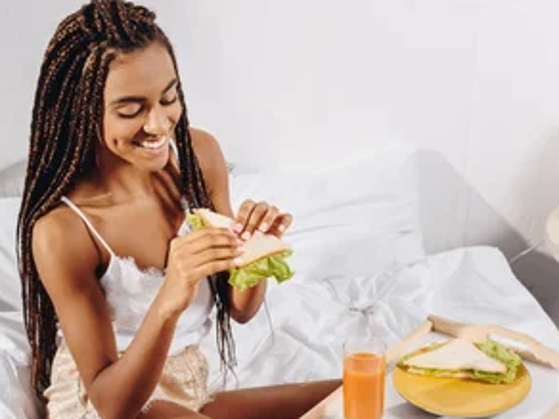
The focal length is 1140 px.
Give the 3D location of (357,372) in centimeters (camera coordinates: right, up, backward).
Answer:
(12, -26, -178)

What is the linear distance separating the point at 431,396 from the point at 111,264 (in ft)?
1.88

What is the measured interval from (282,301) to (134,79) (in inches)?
35.8

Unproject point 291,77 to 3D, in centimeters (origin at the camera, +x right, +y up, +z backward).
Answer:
(3, 31, -272)

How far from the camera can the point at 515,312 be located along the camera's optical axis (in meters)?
2.57

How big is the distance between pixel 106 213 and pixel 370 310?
801 mm

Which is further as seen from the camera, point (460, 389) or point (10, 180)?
point (10, 180)

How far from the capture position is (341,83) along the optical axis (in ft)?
9.04

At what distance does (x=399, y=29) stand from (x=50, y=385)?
122 cm

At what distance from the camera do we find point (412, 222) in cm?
278

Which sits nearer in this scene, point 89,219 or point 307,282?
point 89,219

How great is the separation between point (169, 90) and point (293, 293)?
2.86ft

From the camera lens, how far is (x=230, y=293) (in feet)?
6.62

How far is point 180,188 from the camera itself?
6.55 feet

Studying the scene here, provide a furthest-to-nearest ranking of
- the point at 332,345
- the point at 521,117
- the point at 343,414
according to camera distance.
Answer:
the point at 521,117, the point at 332,345, the point at 343,414

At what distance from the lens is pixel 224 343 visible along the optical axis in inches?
85.7

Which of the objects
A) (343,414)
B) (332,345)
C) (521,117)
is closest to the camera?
(343,414)

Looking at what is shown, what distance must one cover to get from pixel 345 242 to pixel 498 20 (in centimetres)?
66

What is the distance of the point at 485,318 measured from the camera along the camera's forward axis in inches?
101

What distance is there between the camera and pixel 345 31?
8.89 feet

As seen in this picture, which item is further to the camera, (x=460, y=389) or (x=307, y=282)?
(x=307, y=282)

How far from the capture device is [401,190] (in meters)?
2.77

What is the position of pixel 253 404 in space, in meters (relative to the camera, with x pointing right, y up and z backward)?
(-0.05, -0.37, -2.12)
